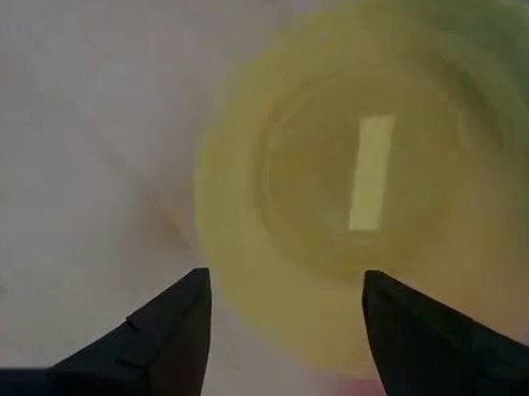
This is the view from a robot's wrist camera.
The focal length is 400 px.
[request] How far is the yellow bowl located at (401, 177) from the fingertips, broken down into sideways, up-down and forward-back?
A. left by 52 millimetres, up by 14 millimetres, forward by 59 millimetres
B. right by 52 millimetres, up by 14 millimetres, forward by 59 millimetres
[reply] B
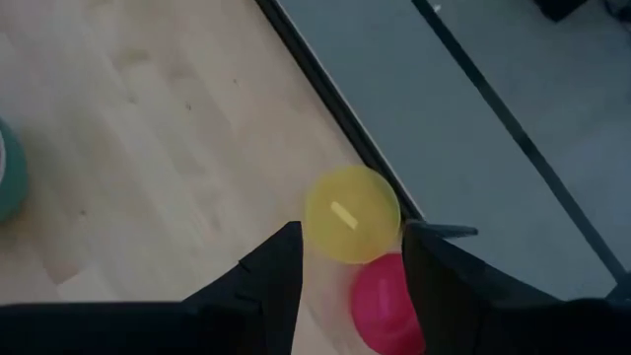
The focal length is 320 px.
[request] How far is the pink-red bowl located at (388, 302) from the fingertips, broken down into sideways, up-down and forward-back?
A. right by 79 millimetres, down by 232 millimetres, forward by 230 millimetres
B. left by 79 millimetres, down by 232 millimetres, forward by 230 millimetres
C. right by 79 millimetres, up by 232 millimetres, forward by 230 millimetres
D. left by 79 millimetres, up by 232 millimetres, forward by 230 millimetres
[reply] A
